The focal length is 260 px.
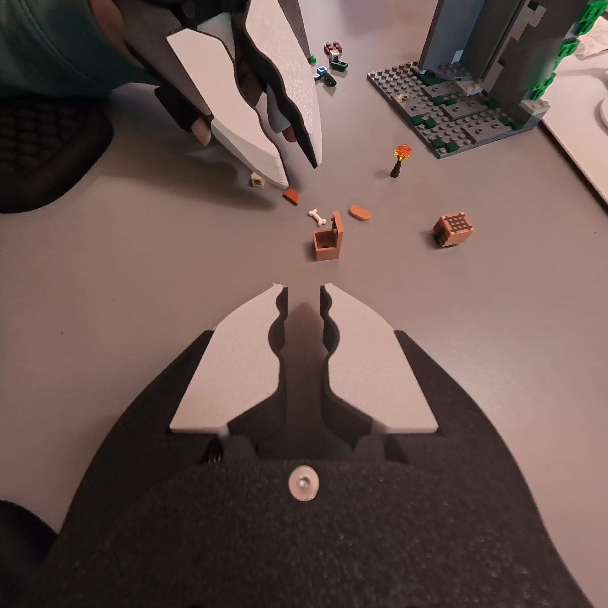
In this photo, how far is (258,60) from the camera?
15.4 centimetres

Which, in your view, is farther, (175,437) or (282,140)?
(282,140)

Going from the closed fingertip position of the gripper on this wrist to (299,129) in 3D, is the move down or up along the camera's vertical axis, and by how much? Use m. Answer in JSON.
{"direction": "up", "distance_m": 0.106}

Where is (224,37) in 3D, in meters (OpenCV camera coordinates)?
(-0.050, -0.167, 0.160)

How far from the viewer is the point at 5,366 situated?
15.1cm

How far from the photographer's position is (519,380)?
0.142 metres

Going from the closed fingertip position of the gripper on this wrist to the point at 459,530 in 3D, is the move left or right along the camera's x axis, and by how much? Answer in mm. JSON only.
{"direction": "right", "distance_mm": 26}

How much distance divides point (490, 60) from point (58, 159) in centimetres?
36.7

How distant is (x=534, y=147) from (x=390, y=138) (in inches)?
4.69

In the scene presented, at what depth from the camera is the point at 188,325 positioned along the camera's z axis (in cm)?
16.0

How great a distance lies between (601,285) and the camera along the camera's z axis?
0.537 feet

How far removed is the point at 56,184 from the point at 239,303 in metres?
0.180

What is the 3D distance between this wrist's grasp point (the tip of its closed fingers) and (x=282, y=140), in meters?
0.158

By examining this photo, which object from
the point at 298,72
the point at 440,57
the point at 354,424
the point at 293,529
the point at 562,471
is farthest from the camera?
the point at 440,57

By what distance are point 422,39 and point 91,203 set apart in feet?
1.235

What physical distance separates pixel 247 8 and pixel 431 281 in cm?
19.2

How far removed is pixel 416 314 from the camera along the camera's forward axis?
159 millimetres

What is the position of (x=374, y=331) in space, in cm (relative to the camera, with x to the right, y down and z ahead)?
(2.6, 1.0, 9.4)

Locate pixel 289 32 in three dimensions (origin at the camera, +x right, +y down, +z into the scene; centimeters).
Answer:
(-0.9, -16.1, 15.1)

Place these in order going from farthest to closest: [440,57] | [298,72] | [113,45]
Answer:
1. [440,57]
2. [113,45]
3. [298,72]

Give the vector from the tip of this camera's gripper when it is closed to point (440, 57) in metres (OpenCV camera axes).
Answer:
(0.127, -0.221, 0.093)

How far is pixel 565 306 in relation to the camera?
0.521 ft

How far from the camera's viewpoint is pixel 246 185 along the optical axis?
20.4 centimetres

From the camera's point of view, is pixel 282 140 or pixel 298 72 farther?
pixel 282 140

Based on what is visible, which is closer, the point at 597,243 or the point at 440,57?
the point at 597,243

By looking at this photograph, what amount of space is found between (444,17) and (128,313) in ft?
1.105

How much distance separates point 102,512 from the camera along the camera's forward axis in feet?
0.160
